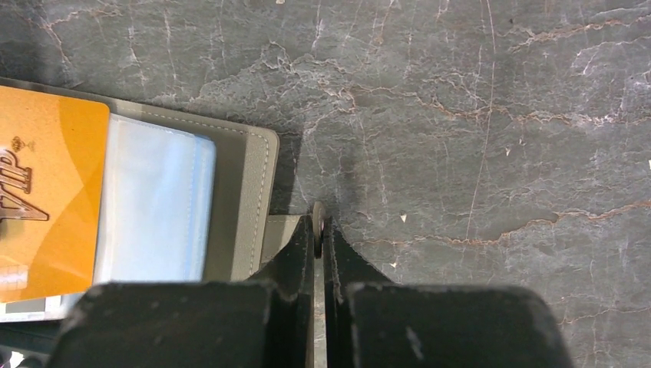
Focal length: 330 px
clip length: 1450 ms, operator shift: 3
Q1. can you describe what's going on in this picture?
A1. a black gripper is reaching in from the bottom over a dark grey, marble-look surface with pale and brownish veins. on the left there's a grey-brown stitched item, with a pale blue piece and an orange card lying on it. the right side is mostly bare surface.

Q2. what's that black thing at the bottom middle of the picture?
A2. that's the gripper, with its two fingers pointing up into the view.

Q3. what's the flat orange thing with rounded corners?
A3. it looks like a plastic card with some lettering on it.

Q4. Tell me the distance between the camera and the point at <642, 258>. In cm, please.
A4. 16.8 cm

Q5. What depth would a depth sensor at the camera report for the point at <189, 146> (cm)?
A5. 13.7 cm

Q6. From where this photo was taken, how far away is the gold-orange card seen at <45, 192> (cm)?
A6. 12.6 cm

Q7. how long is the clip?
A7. 1450 ms

